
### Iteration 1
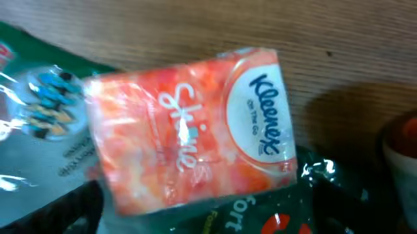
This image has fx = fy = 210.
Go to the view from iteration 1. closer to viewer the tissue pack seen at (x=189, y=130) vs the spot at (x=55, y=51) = The tissue pack seen at (x=189, y=130)
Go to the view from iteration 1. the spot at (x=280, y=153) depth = 8.3 centimeters

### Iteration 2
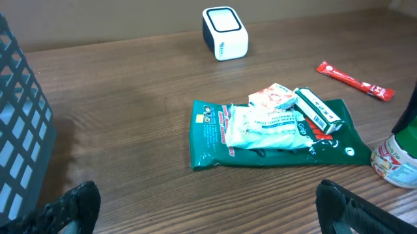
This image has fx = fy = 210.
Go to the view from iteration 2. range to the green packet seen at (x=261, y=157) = 31.5 centimeters

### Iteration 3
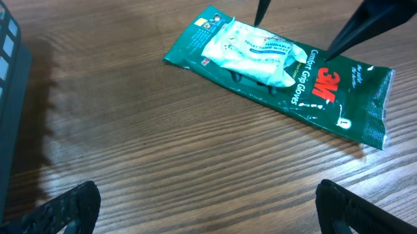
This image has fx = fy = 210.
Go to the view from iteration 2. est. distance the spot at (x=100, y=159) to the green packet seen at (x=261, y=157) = 24.6 centimeters
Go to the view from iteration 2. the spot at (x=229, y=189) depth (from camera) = 29.5 centimeters
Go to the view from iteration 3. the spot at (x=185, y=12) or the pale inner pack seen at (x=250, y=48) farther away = The spot at (x=185, y=12)
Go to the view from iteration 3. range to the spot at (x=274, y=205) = 21.5 centimeters
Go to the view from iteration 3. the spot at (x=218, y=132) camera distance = 25.4 centimeters
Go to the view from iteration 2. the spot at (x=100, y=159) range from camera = 32.6 centimeters
